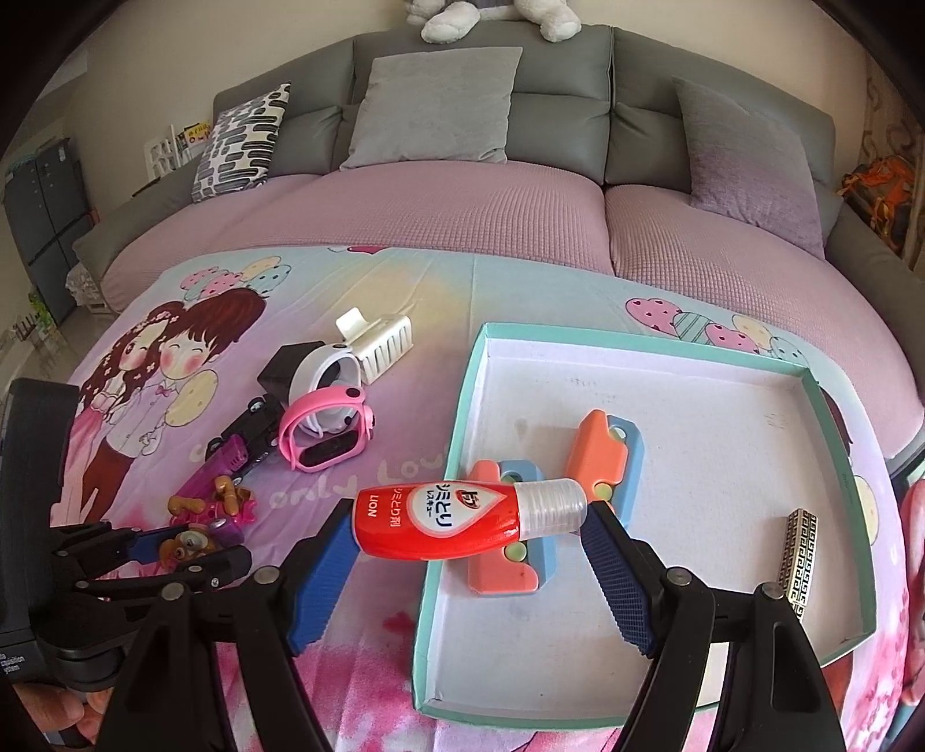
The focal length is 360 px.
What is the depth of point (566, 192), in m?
0.561
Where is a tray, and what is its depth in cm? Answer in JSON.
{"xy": [740, 434], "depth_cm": 20.2}
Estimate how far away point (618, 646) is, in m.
0.136
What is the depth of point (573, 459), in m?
0.182
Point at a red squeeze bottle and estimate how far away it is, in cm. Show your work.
Position in the image: (448, 518)
Opposite edges: (467, 481), (473, 555)
Size in the image = √((473 - 467)² + (555 - 481)²) = 74 px
True size ≈ 2.3 cm
Distance from the camera = focal length × true size / size in the image = 360 × 2.3 / 74 = 11.2 cm
